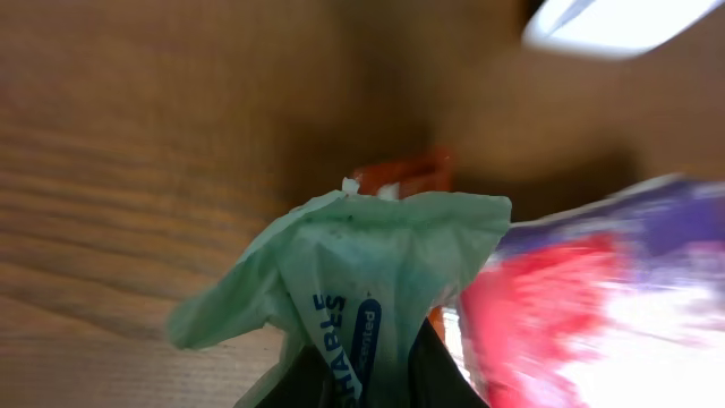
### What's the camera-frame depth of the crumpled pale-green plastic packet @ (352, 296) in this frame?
7.6 cm.

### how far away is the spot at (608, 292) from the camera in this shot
14.4 cm.

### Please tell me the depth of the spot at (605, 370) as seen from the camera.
14.3 cm.

